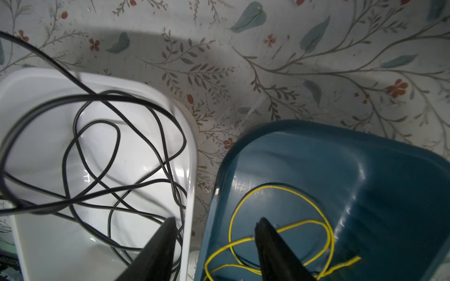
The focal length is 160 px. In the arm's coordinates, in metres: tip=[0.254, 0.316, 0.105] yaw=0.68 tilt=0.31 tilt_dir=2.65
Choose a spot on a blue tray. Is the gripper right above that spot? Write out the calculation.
Blue tray: at (377, 183)
Spot straight below the gripper: (224, 169)
Offset right in the picture ≈ 0.152 m
Offset up in the picture ≈ -0.003 m
Picture right, in the arm's axes = (cos(yaw), sin(yaw)) = (cos(0.68), sin(0.68)) = (0.778, 0.629)
Picture up, in the arm's axes = (-sin(yaw), cos(yaw)) = (-0.629, 0.778)
Move = offset right × picture right + offset up × picture up = 0.152 × (0.778, 0.629) + (-0.003) × (-0.629, 0.778) = (0.120, 0.093) m
Target = tip + move = (0.254, 0.316) + (0.120, 0.093) = (0.374, 0.409) m
Distance to move = √(0.120² + 0.093²) = 0.152 m
Lined up (within 0.02 m)? 0.152 ≥ 0.02, so no
